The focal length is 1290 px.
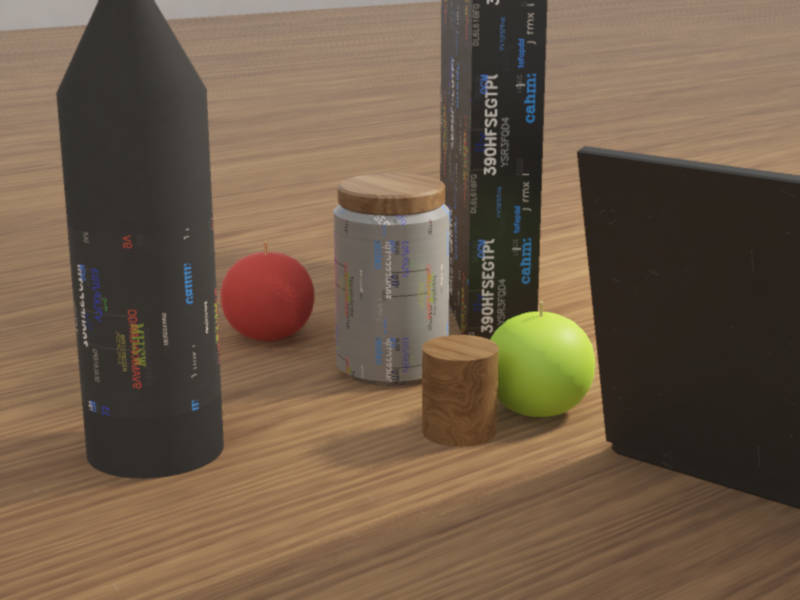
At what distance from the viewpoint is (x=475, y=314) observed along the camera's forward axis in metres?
1.01

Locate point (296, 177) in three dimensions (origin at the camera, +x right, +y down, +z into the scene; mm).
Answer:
(-132, -156, 1636)

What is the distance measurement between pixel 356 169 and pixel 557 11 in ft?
7.90

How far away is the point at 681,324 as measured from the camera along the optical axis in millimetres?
742

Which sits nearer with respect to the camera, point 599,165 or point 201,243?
point 599,165

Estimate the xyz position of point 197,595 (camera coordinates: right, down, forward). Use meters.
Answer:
(-0.104, 0.152, 0.661)

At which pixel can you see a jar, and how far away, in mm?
[389, 275], 910 mm

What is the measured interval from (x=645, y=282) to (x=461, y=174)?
30.8cm

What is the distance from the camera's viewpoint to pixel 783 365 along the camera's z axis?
710 millimetres

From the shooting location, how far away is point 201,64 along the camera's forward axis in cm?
272.6

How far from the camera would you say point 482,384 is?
2.721ft

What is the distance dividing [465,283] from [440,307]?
8.8 centimetres

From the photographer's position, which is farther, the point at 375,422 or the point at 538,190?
the point at 538,190

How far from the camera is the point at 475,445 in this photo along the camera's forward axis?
0.84 metres

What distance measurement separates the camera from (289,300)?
1.00 m

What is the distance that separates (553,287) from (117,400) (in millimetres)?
509

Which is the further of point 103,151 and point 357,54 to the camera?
point 357,54

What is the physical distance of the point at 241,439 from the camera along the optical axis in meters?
0.85
